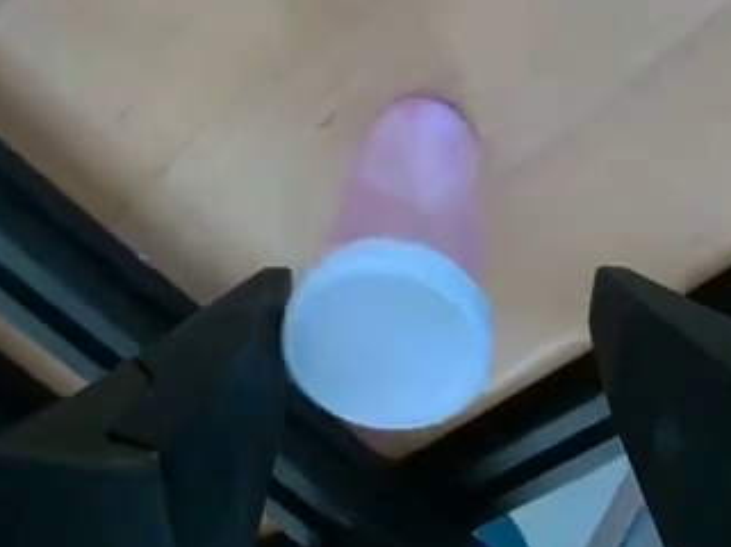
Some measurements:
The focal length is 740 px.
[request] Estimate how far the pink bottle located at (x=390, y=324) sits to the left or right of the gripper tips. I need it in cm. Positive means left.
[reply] 0.7
